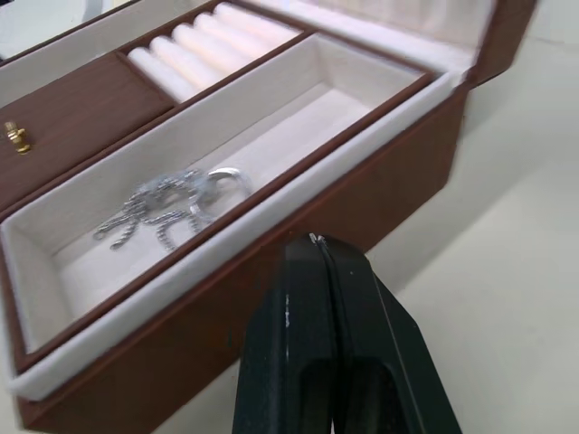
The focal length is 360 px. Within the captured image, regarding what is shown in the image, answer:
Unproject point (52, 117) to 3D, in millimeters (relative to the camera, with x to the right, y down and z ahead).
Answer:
(-109, -45, 163)

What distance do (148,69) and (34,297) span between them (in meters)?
0.12

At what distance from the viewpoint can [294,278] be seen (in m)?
0.07

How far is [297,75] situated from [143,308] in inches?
5.00

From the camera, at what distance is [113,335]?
3.86 inches

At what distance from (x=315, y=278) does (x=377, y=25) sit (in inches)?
5.77

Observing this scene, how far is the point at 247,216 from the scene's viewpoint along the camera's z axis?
10.8 centimetres

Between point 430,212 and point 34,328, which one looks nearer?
point 34,328

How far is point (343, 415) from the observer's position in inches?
2.45

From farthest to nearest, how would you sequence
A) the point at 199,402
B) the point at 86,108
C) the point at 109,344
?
the point at 86,108 > the point at 199,402 > the point at 109,344

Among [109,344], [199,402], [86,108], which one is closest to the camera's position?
[109,344]

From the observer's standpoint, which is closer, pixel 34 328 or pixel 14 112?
pixel 34 328

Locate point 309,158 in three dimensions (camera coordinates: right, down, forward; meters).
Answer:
(0.007, -0.018, 0.118)

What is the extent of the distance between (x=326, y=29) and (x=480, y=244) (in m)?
0.12

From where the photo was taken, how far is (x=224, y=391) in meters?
0.13

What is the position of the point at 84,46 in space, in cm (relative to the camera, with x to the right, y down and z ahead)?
(-12.9, -10.6, 22.1)

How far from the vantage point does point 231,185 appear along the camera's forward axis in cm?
14.9

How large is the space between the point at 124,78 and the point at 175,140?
5.2cm

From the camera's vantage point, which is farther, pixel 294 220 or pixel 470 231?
pixel 470 231

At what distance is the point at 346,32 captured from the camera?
162 millimetres

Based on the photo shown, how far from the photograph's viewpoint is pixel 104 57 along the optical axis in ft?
0.63

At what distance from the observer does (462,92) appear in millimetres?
134
